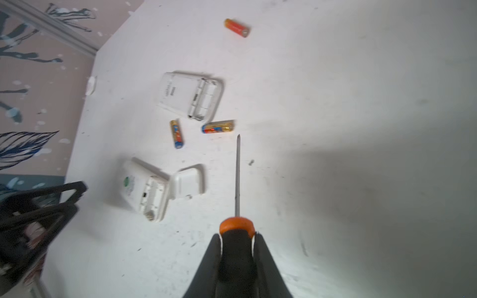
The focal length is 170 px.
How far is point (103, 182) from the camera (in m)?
0.36
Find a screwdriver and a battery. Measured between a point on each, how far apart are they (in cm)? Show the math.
Screwdriver: at (237, 267), depth ≈ 7.0 cm
Battery: at (174, 125), depth ≈ 24.7 cm
Difference across the image ≈ 12.0 cm
Depth difference = 24.7 - 7.0 = 17.7 cm
Total distance = √(difference across the image² + depth difference²) = √(12.0² + 17.7²) = 21.4 cm
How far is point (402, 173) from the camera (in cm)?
10.6
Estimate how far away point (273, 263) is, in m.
0.06
